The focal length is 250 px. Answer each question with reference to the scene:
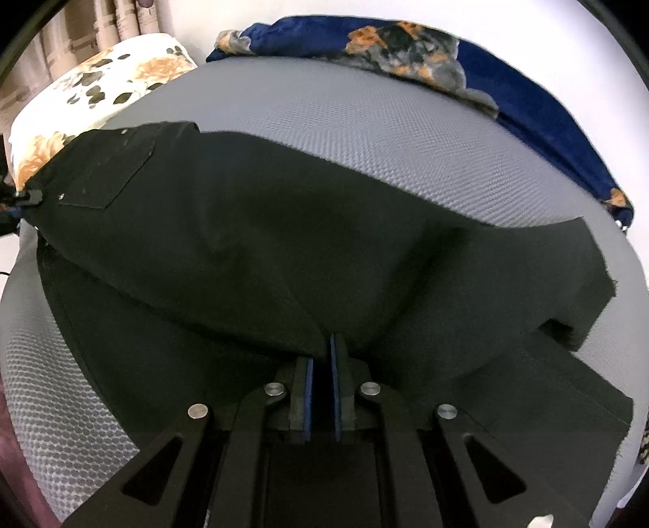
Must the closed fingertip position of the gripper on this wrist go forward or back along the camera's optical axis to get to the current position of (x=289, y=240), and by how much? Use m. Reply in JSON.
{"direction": "forward", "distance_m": 0.028}

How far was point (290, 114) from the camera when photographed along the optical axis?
246 millimetres

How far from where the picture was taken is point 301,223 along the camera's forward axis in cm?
16.2

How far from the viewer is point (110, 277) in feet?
0.431

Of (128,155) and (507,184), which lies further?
(507,184)

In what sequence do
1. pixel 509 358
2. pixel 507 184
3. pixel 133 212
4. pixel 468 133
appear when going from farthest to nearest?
pixel 468 133
pixel 507 184
pixel 133 212
pixel 509 358

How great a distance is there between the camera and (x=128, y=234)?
0.147m

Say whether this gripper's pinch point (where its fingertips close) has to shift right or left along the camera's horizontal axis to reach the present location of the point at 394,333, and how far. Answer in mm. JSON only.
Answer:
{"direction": "right", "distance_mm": 38}

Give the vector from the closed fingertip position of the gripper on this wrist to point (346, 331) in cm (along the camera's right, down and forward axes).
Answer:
(1.2, -0.6, 0.6)

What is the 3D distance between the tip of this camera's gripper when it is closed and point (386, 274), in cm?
5.6

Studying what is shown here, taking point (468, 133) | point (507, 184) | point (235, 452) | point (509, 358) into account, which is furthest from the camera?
point (468, 133)

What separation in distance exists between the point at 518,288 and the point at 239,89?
1.421 ft

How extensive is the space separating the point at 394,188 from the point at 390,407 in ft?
0.515

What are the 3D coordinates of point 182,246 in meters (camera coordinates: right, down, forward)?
(-0.094, -0.019, 0.148)

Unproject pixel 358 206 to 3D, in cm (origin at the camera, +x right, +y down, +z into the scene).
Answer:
(2.5, -4.7, 16.7)

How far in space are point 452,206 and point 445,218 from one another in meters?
0.029

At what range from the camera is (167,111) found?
0.926ft

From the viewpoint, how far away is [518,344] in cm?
11.6

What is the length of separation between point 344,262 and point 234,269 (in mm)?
67

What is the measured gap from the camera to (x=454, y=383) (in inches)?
4.53

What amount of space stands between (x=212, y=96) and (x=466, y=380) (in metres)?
0.461

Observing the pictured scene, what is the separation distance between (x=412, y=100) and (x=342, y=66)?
17.9 cm

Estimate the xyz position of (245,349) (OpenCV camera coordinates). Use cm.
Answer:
(-4.3, 4.1, 13.1)

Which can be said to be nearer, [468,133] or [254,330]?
[254,330]

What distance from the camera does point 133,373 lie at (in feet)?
0.374

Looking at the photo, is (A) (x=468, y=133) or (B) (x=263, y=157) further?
(A) (x=468, y=133)

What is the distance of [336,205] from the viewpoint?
167 mm
